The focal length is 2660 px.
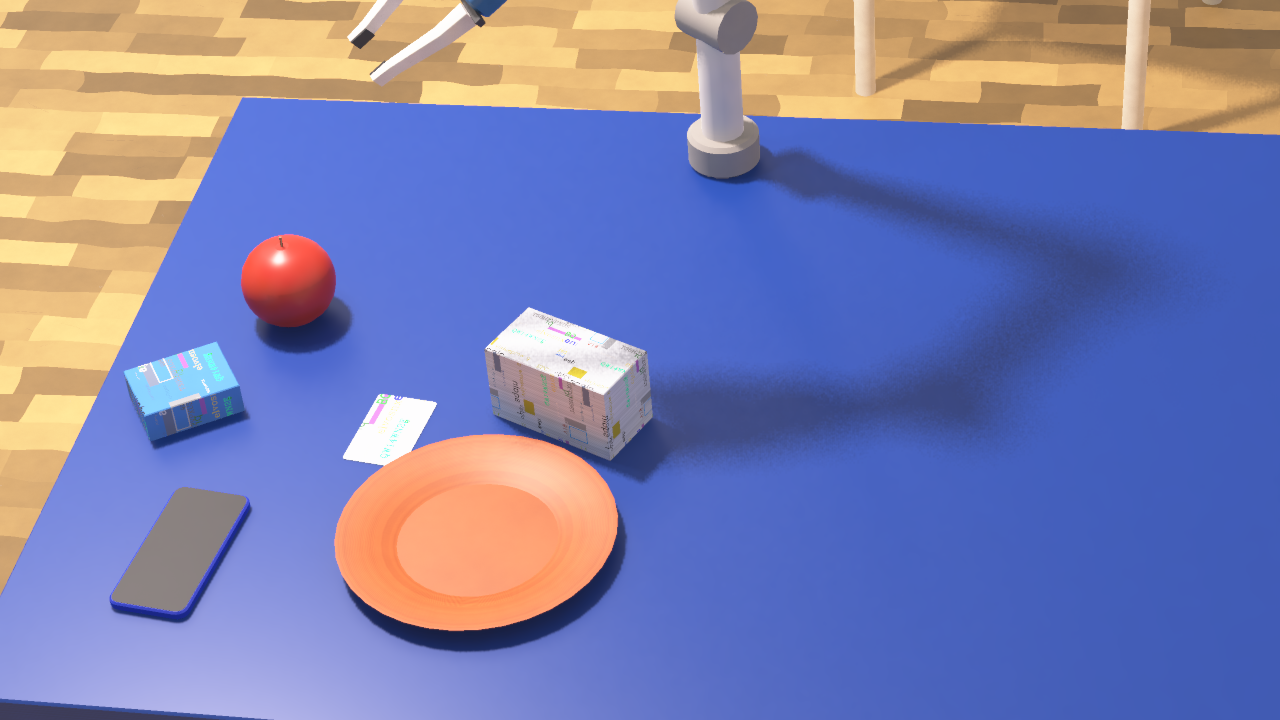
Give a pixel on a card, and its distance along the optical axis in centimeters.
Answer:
(389,429), 226.4 centimeters

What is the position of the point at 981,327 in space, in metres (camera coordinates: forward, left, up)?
(2.315, -0.297, 0.028)

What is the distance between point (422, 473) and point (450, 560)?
0.334ft

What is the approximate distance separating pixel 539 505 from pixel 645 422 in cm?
13.1

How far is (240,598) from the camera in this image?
2.119 meters

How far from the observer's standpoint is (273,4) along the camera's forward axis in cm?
397.8

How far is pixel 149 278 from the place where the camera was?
3.477 m

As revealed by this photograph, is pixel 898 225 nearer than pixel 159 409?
No

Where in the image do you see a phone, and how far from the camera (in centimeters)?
(180, 553), 215.2 centimeters

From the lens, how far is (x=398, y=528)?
2162mm

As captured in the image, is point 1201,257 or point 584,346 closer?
point 584,346

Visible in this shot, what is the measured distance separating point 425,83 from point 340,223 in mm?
1315

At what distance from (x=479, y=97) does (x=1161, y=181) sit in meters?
1.484

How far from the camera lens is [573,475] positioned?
7.167 ft

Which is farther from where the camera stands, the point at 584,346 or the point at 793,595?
the point at 584,346

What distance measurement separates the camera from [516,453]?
221.1 cm

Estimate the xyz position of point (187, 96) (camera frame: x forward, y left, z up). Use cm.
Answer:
(380.2, 64.6, 37.6)

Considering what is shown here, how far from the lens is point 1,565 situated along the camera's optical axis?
10.084 feet

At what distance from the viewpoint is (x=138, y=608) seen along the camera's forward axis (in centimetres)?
210.9
